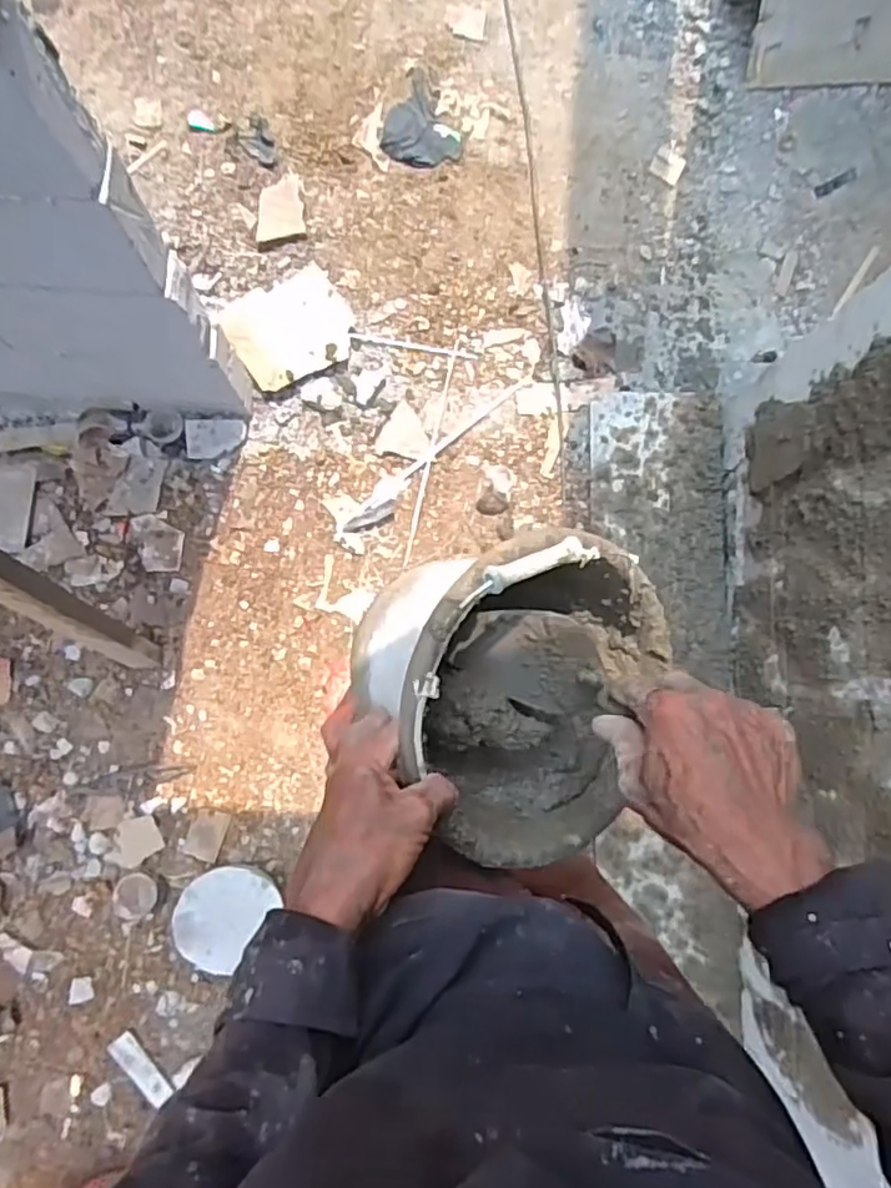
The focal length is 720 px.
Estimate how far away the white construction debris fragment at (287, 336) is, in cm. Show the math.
Opposite edges: (236, 355), (347, 302)
True size ≈ 24.9 cm
Size in pixels = sqrt((347 - 236)^2 + (355 - 302)^2) = 123 px
Depth = focal length * true size / size in pixels = 720 * 24.9 / 123 = 145.8 cm
